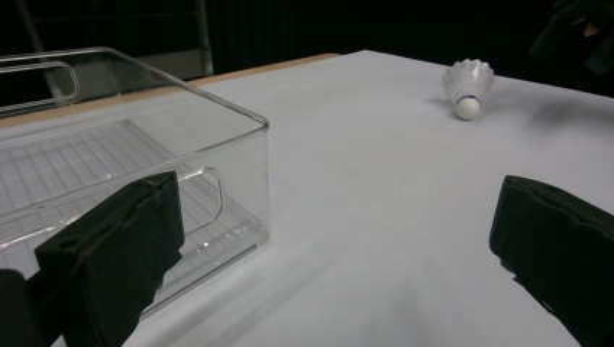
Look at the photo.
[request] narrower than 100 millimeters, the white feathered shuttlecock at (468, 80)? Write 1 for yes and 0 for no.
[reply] 1
